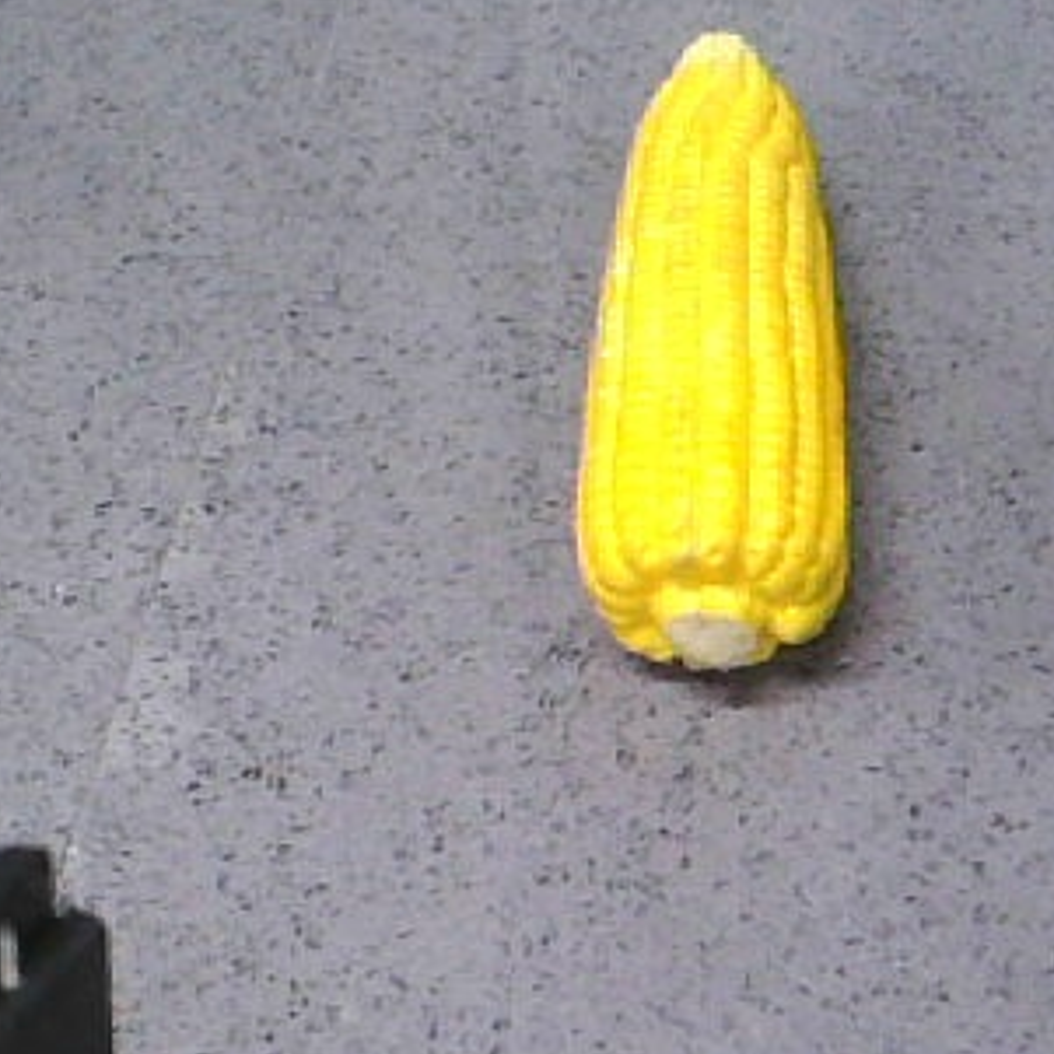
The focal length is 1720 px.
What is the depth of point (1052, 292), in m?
0.41
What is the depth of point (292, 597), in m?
0.35
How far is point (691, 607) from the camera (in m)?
0.31
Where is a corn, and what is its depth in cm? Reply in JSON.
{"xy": [712, 488], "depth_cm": 30.7}
